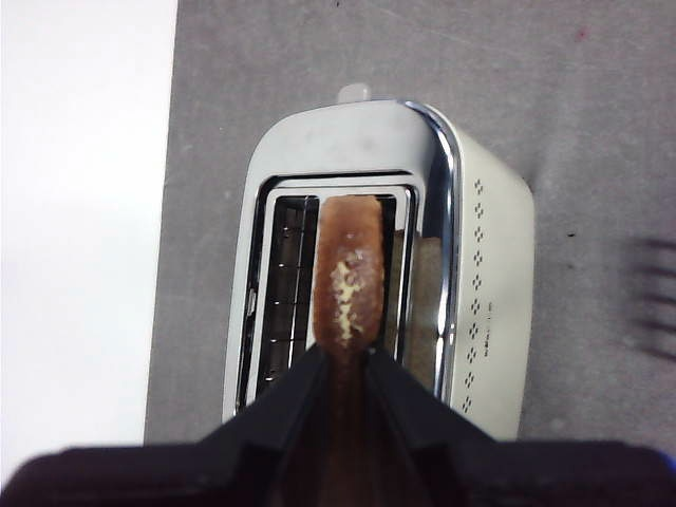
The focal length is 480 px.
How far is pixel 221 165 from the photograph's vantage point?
2.015ft

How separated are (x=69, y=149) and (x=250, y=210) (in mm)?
376

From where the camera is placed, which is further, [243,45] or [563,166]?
[243,45]

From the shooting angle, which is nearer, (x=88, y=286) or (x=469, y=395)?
(x=469, y=395)

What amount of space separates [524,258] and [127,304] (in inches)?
20.12

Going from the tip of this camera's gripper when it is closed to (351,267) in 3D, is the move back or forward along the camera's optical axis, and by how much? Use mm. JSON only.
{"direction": "back", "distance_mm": 18}

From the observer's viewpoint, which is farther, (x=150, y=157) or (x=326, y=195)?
(x=150, y=157)

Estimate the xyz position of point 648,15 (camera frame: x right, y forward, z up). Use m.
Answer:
(0.225, 0.356, 0.178)

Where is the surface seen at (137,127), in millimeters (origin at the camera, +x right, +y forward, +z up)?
(-279, 647, 170)

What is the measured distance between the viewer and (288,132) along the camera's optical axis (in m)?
0.315

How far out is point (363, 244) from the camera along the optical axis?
116mm

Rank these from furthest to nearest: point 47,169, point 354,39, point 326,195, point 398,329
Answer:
point 47,169, point 354,39, point 326,195, point 398,329

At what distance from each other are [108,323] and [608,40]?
61.6 cm

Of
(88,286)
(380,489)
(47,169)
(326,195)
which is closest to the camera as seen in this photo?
(380,489)

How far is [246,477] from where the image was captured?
60 mm

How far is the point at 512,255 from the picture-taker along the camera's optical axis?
32.8cm

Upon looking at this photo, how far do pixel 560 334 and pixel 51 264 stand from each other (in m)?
0.545

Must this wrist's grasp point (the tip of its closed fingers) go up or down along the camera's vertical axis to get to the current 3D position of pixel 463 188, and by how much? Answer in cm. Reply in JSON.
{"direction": "up", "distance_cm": 6.1}

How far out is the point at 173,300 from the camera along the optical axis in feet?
2.139

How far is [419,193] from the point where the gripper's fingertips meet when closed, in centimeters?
14.1

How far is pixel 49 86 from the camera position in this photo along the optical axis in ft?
1.825

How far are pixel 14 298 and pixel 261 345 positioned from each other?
0.376 metres

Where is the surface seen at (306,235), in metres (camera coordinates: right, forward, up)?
(-0.028, 0.340, 0.014)

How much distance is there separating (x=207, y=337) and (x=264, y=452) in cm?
57.2

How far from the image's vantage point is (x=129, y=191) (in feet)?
2.088

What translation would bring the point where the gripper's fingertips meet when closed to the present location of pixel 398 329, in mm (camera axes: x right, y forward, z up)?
(28, 120, -13)

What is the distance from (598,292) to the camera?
363 mm
